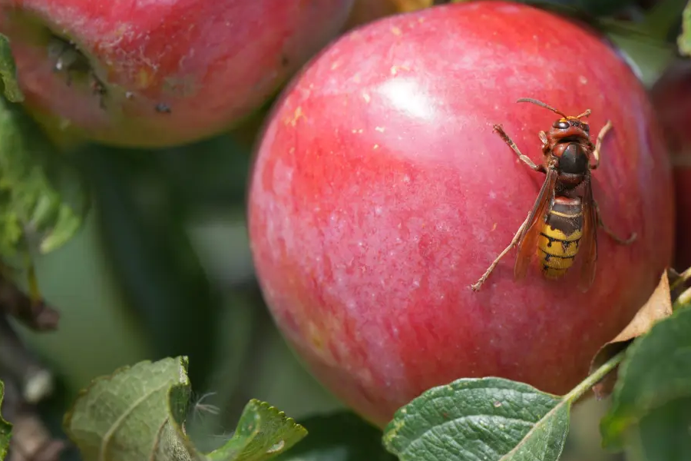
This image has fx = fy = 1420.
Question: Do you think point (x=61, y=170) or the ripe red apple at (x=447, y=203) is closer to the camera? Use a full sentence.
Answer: In the depth comparison of point (x=61, y=170) and the ripe red apple at (x=447, y=203), the closer one is the ripe red apple at (x=447, y=203).

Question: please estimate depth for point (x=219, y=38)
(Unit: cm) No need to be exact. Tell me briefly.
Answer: The z-distance from the camera to point (x=219, y=38) is 25 cm.

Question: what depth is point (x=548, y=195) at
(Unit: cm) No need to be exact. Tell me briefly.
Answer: Measured from the camera, point (x=548, y=195) is 23 cm away.

